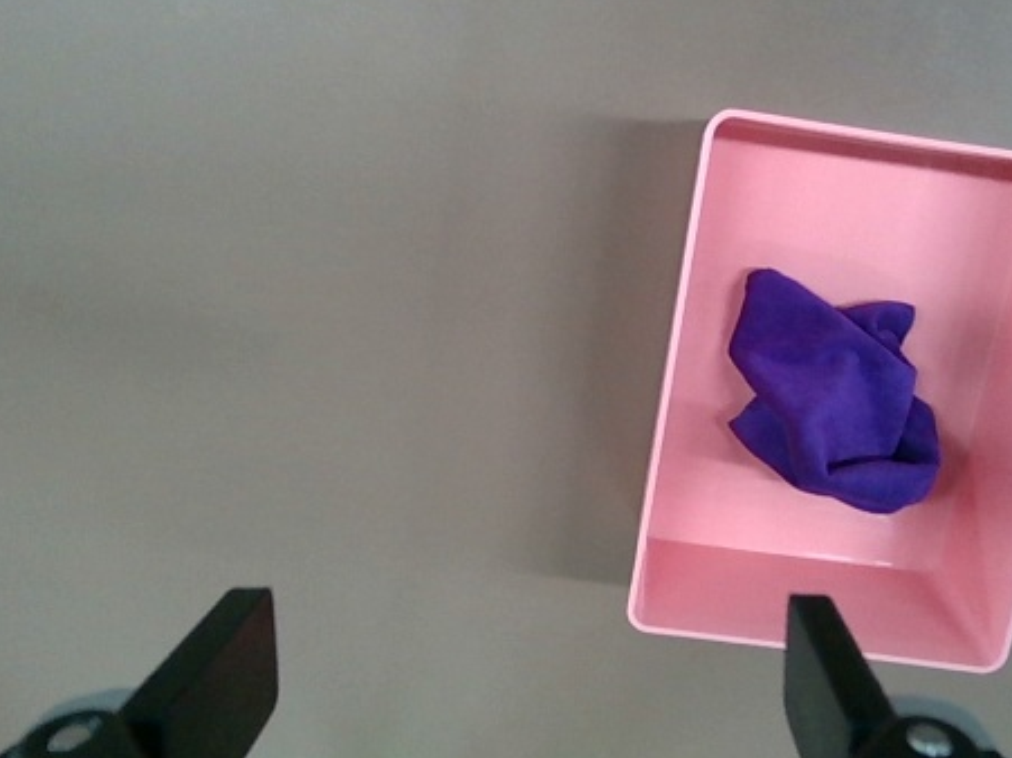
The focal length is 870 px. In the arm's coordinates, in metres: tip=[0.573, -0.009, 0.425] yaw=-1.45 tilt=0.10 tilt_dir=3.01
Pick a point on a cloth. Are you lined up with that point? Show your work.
Cloth: pixel (833, 418)
Spot straight below the gripper: (591, 249)
Offset right in the picture ≈ 0.158 m
Offset up in the picture ≈ -0.105 m
Picture right, in the arm's axes = (cos(yaw), sin(yaw)) = (cos(-1.45), sin(-1.45)) = (0.121, -0.993)
Picture up, in the arm's axes = (-sin(yaw), cos(yaw)) = (0.993, 0.121)
Move = offset right × picture right + offset up × picture up = 0.158 × (0.121, -0.993) + (-0.105) × (0.993, 0.121) = (-0.085, -0.170) m
Target = tip + move = (0.573, -0.009) + (-0.085, -0.170) = (0.488, -0.179) m
Length of the move = √((-0.085)² + (-0.170)²) = 0.190 m
Lined up (within 0.02 m)? 0.190 ≥ 0.02, so no
